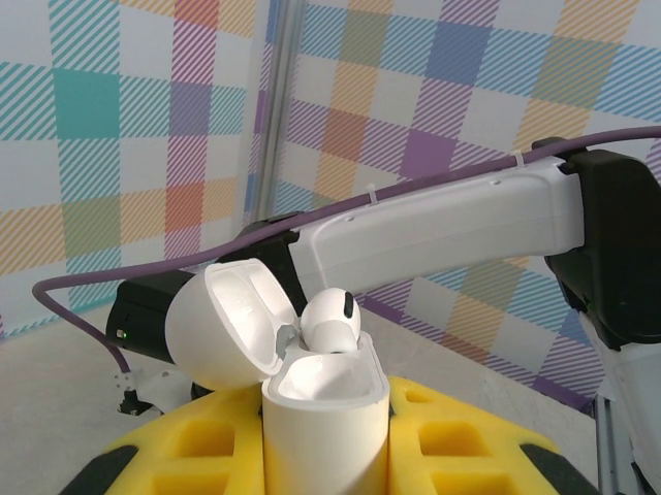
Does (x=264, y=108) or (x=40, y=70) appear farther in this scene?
(x=264, y=108)

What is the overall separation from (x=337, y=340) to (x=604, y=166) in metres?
0.205

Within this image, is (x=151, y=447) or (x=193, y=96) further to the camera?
(x=193, y=96)

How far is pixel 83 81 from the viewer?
20.79 inches

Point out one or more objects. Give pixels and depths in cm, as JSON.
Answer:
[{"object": "charging case", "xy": [325, 419], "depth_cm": 6.2}]

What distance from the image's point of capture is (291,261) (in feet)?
0.860

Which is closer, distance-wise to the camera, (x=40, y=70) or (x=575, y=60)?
(x=40, y=70)

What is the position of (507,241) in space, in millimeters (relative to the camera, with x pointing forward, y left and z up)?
(250, -113, 4)

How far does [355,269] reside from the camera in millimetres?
266

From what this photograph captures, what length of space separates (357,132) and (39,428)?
2.180 feet

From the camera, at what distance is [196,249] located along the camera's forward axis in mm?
825

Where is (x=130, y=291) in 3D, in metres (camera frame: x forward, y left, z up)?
(0.300, 0.144, -0.032)

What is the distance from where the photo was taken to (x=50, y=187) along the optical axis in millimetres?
540

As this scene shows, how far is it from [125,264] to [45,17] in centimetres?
36.9

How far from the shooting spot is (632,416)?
30.1cm

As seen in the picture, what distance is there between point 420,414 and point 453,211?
192 mm

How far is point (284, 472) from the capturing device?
6.6 centimetres

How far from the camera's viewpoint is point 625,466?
536 mm
